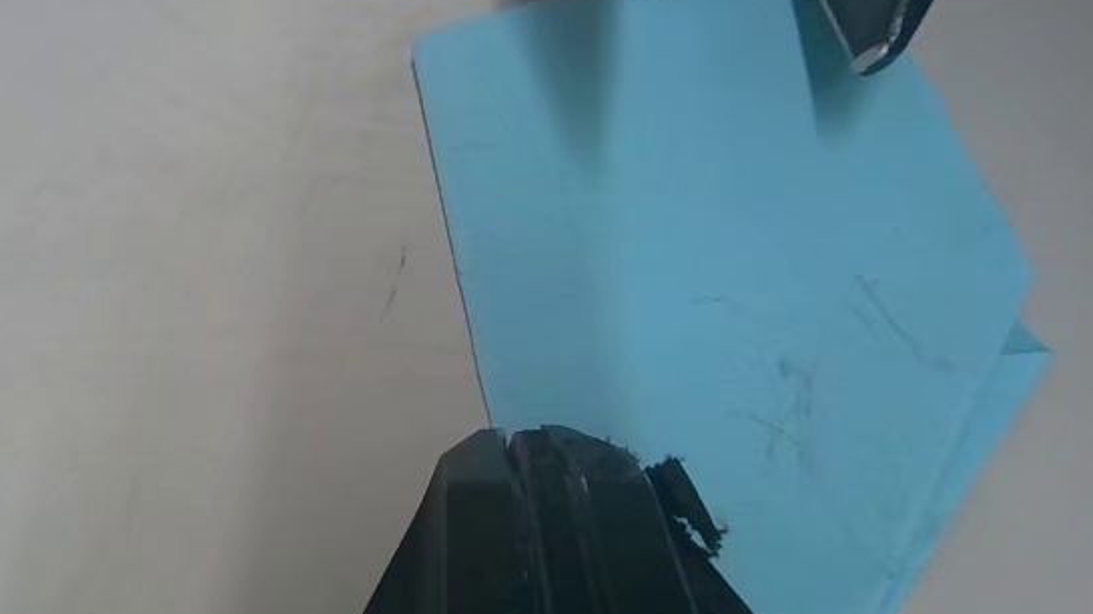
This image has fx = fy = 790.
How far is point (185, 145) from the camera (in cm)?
13.2
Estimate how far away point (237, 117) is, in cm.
13.3
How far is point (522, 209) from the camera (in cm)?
11.3
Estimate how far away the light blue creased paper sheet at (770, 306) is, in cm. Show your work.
Physical size ≈ 9.9 cm
Opposite edges: (473, 22), (966, 493)
Size in pixels = √((966 − 473)² + (493 − 22)²) = 682 px
Distance = focal length × physical size ÷ size in pixels = 790 × 9.9 ÷ 682 = 11.5 cm
